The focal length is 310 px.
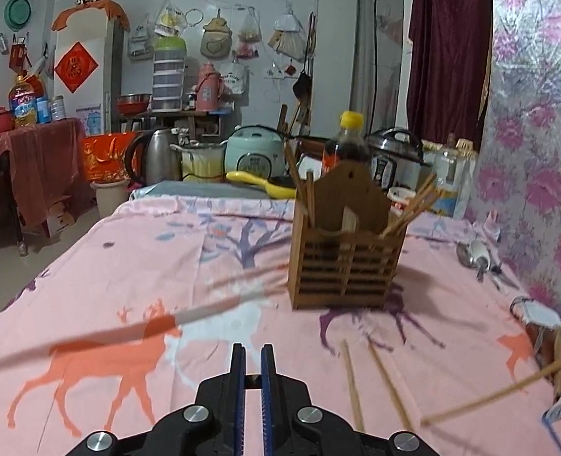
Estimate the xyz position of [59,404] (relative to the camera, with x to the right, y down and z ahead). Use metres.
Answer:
(-0.215, 0.164, 0.208)

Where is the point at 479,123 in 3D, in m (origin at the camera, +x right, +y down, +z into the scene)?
(0.596, -0.333, 0.758)

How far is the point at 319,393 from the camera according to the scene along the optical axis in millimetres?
284

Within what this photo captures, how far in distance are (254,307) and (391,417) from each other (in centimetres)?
22.7

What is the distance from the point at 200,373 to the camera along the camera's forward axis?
28.8 cm

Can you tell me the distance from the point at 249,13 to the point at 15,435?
284.9cm

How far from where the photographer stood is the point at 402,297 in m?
0.467

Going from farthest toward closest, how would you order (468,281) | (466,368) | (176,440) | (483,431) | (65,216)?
1. (65,216)
2. (468,281)
3. (466,368)
4. (483,431)
5. (176,440)

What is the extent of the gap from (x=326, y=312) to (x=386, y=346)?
3.75 inches

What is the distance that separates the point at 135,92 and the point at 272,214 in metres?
2.331

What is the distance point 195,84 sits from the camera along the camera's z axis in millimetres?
2219

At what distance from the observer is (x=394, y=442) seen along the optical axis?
0.206 feet

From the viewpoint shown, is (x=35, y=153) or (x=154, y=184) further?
(x=35, y=153)

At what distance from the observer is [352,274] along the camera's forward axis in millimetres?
413

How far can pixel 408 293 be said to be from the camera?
0.479 metres

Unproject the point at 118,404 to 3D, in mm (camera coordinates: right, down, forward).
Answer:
(-153, 164, 231)

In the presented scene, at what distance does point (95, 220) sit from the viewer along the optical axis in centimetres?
196.2

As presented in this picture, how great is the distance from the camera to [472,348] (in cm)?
35.9

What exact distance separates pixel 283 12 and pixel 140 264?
2.558 meters

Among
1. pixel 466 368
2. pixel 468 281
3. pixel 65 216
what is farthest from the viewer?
pixel 65 216

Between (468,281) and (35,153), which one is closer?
(468,281)

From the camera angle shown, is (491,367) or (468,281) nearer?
(491,367)

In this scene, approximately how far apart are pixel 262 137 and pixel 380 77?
175.9 centimetres
